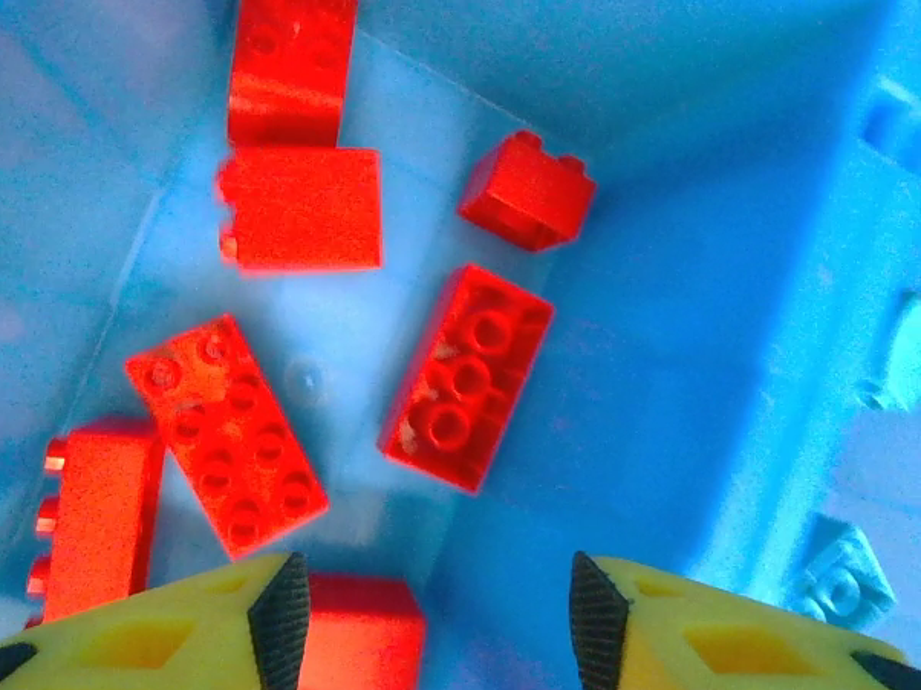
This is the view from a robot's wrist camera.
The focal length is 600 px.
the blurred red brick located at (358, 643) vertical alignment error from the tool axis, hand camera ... Down by 7.3 centimeters
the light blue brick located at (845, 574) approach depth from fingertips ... 7.7 centimeters
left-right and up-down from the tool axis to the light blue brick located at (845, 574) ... Right by 13.3 centimeters; down by 7.6 centimeters
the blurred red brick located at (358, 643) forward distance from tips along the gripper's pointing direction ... 4.6 centimeters
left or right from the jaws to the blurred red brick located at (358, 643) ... Left
